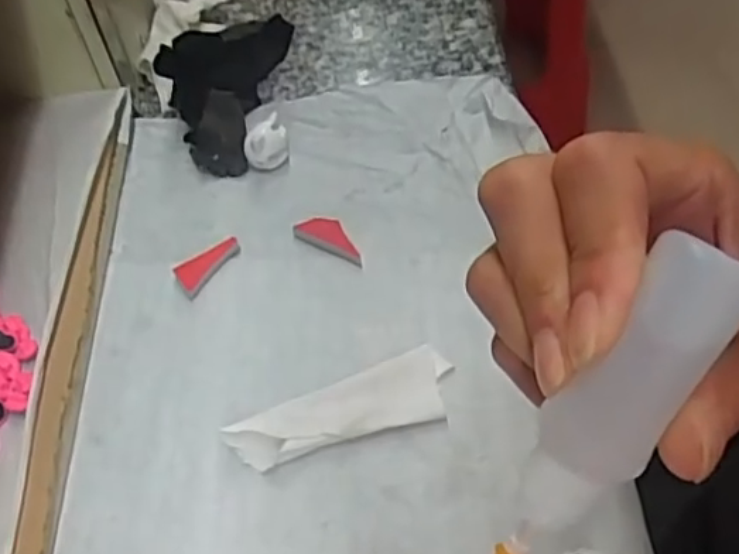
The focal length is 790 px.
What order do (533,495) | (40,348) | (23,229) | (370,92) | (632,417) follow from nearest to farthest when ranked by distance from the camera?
(632,417)
(533,495)
(40,348)
(23,229)
(370,92)

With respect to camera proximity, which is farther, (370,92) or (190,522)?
(370,92)

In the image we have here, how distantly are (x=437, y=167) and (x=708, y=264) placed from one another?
0.859ft

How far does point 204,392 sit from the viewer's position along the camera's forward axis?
325 mm

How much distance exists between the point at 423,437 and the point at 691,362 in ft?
0.575

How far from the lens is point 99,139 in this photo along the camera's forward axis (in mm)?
379

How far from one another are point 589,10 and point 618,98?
1.246ft

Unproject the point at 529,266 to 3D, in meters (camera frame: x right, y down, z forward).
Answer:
(0.033, -0.002, 0.162)

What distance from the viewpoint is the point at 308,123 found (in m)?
0.424

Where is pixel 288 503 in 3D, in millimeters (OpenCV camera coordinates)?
(-30, 86, 293)

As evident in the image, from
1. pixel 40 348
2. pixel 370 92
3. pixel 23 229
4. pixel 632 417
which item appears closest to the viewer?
pixel 632 417

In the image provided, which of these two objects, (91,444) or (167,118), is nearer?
(91,444)

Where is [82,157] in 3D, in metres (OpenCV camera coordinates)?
(-0.135, -0.056, 0.374)

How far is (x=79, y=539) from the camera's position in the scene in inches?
11.21

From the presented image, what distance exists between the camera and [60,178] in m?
0.369

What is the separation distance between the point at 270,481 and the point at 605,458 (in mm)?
176

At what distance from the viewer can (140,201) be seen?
0.399 meters

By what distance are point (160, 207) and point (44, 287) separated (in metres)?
0.078

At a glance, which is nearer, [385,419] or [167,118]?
[385,419]

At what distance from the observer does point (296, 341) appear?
33.5 cm

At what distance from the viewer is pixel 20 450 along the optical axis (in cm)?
29.5

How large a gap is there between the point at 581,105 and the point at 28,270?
166.6 centimetres

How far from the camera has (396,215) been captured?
0.381 meters
